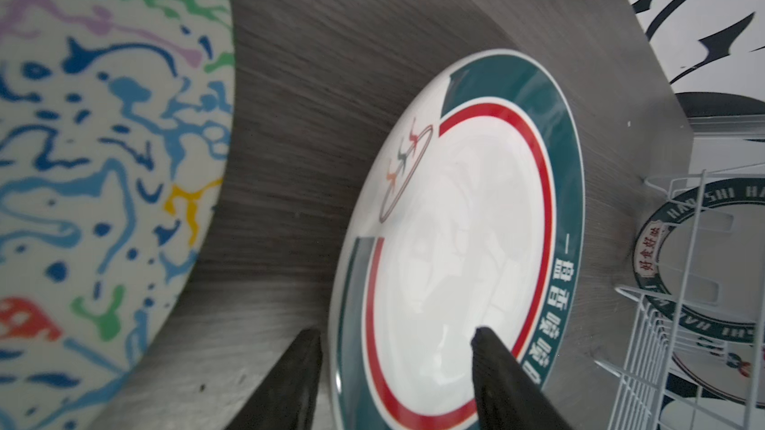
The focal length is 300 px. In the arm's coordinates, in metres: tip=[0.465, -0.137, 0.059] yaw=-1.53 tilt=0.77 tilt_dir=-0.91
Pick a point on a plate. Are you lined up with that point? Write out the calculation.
Plate: at (462, 250)
Spot straight below the gripper: (357, 322)
Error right in the image ≈ 0.074 m
Error up in the image ≈ 0.009 m
Image right, in the arm's axes = (cos(yaw), sin(yaw)) = (cos(-1.53), sin(-1.53)) = (0.041, -0.999)
Image up, in the arm's axes = (-sin(yaw), cos(yaw)) = (0.999, 0.041)
Move = error right × image right + error up × image up = 0.074 × (0.041, -0.999) + 0.009 × (0.999, 0.041) = (0.012, -0.074) m
Goal = tip + move = (0.465, -0.137) + (0.012, -0.074) = (0.477, -0.211) m
Distance to move = √(0.012² + (-0.074)²) = 0.075 m
Lined up (within 0.02 m)? 0.075 ≥ 0.02, so no
